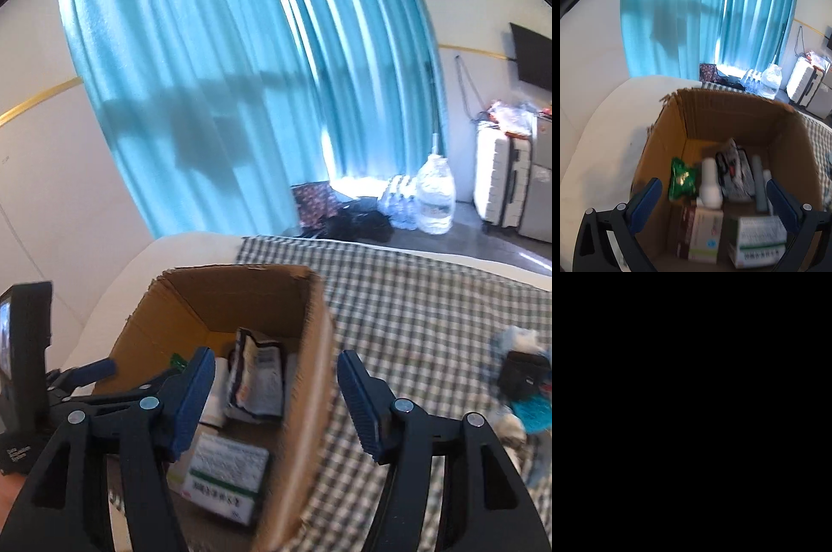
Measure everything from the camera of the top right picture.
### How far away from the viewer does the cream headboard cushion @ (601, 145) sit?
26.9 cm

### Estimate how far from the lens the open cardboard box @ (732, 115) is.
22.7 cm

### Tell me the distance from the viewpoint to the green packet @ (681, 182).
21.8 cm

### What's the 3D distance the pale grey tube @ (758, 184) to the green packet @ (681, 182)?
15.0 cm

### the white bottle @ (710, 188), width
3.2 cm

